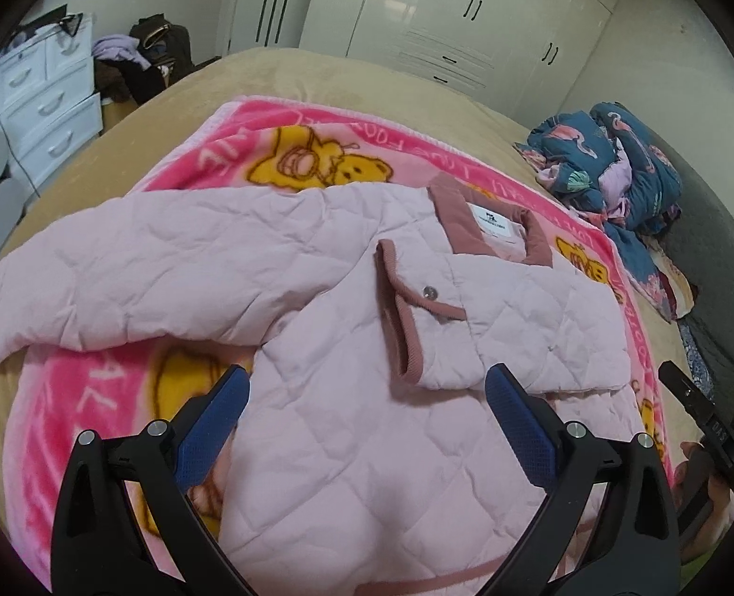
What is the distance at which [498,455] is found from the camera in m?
0.209

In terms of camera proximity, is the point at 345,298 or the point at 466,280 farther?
the point at 466,280

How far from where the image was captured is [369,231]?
0.308m

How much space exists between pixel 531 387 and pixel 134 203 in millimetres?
443

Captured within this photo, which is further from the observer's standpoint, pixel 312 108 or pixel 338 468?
pixel 312 108

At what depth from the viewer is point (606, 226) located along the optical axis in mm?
693

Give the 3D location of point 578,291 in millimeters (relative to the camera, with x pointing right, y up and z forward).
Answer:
(311, 6, 345)

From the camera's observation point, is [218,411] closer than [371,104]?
Yes

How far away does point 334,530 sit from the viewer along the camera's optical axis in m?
0.144

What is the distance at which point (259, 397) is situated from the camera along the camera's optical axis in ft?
0.614

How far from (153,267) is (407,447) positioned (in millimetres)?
239

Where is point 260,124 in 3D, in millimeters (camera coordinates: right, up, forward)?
(-180, 291, 402)

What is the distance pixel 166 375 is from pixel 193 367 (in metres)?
0.025

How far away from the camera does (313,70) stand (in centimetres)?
78.1

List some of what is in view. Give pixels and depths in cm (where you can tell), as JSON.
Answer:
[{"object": "pale pink quilted jacket", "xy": [347, 436], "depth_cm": 18.8}, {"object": "blanket", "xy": [107, 413]}, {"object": "cuff", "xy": [399, 314], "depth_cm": 23.3}, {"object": "tan bed", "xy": [319, 83], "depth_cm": 69.5}]

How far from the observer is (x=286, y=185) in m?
0.353

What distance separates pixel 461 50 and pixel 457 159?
2.057m

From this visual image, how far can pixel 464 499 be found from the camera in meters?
0.178
